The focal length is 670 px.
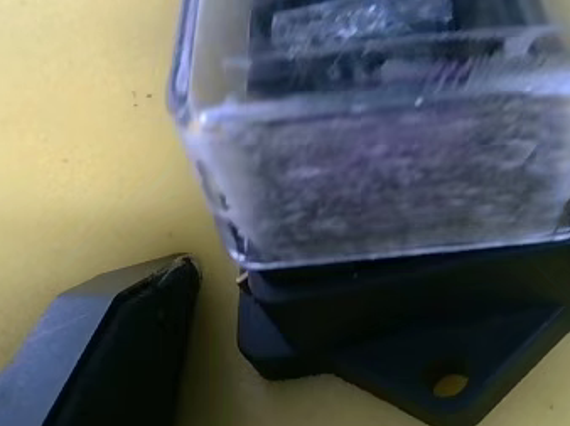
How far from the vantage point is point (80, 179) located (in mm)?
117

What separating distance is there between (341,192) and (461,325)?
0.083 feet

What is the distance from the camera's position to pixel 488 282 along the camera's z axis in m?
0.078

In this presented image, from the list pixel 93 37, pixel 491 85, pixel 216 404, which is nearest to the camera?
pixel 491 85

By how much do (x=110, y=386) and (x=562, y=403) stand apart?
59 millimetres

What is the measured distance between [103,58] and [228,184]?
0.076m

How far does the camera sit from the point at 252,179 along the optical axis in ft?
0.227

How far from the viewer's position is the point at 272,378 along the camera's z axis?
0.093m

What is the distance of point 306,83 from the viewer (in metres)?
0.065

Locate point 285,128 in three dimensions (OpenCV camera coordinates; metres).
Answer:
(0.000, -0.008, 0.065)

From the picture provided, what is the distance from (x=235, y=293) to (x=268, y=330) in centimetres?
1.5

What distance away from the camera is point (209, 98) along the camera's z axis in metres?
0.067

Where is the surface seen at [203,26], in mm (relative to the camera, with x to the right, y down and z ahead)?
(-8, -20, 72)

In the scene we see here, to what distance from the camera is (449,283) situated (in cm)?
7.8

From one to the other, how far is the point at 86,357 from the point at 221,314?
0.033 m

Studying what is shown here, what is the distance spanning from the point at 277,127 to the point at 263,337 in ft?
0.110

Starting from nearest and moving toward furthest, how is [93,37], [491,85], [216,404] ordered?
[491,85]
[216,404]
[93,37]

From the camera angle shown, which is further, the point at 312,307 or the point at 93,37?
the point at 93,37

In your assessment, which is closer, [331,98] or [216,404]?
[331,98]

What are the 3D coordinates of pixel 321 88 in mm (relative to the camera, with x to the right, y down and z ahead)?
(4, -12, 64)

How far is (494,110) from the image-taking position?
63 millimetres

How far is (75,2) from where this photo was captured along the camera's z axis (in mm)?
147
